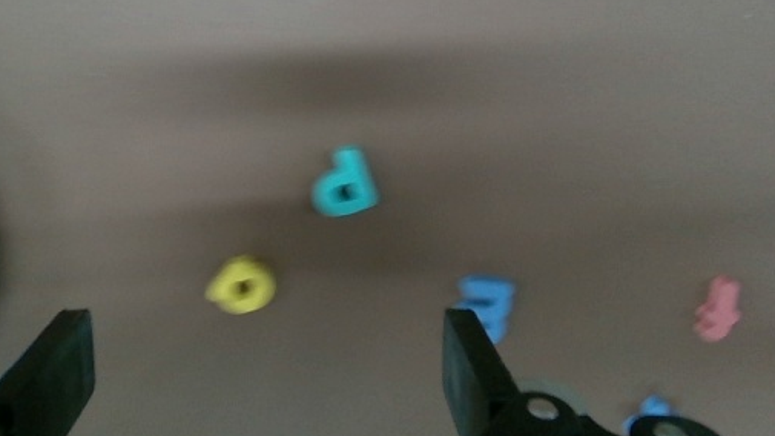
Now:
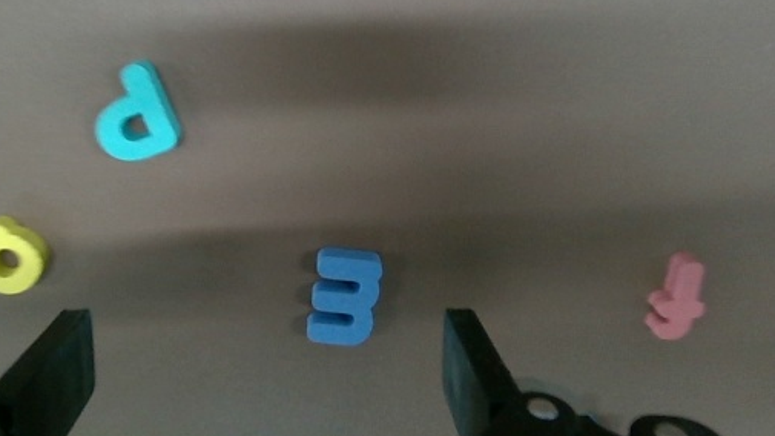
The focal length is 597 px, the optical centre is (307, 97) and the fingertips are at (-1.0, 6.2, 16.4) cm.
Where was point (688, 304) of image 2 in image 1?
[728, 313]
